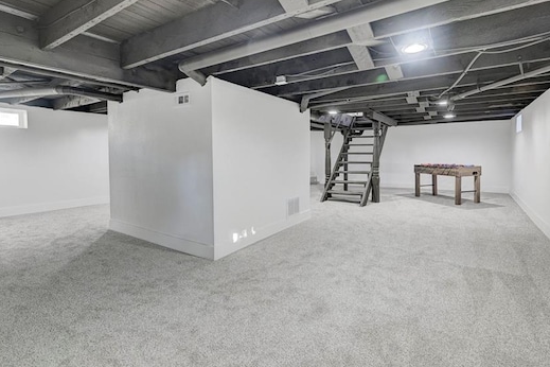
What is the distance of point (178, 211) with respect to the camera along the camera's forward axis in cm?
360

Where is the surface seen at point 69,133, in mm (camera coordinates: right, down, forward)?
(-4306, -1064, 6353)

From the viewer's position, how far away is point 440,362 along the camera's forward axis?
1.60m

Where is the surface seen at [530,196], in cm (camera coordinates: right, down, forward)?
(432, 22, 496)

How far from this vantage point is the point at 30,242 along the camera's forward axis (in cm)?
396

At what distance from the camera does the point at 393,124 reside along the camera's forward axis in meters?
7.63

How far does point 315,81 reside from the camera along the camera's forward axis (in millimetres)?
3860

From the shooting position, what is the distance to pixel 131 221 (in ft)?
13.8

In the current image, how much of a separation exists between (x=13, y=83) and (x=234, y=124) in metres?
2.97

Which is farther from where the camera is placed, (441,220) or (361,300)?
(441,220)

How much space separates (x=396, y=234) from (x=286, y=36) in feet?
9.93

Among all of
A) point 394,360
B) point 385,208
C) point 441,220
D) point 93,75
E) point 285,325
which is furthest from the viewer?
point 385,208

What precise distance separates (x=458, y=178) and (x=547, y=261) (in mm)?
3416

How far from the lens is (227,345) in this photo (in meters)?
1.80

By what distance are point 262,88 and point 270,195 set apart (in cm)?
147

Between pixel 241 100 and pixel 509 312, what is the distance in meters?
3.18

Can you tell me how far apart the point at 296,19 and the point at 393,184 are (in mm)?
8241

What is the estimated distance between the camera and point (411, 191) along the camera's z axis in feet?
27.3

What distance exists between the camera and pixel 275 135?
167 inches

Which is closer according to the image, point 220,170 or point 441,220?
point 220,170

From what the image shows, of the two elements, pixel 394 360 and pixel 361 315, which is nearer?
pixel 394 360

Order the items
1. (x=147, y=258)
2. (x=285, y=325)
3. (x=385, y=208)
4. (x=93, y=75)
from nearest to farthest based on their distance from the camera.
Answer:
(x=285, y=325) → (x=93, y=75) → (x=147, y=258) → (x=385, y=208)

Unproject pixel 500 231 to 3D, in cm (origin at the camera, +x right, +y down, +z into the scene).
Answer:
(311, 66, 405)
